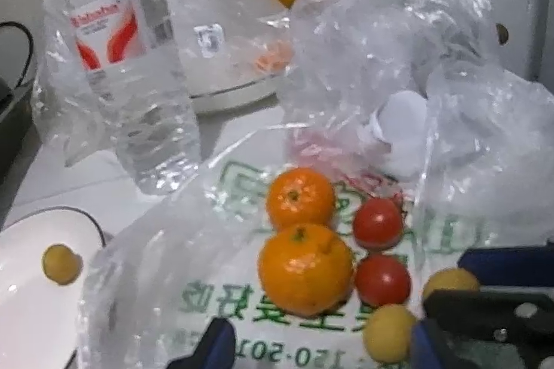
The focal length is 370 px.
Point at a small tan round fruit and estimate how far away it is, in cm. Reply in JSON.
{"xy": [387, 333], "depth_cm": 14.7}
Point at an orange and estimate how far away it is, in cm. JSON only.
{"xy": [304, 262], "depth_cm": 15.9}
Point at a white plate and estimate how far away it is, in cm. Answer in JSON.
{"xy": [28, 333], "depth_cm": 17.2}
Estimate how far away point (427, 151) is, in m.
0.205
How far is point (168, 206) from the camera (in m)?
0.196
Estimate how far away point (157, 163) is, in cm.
24.9
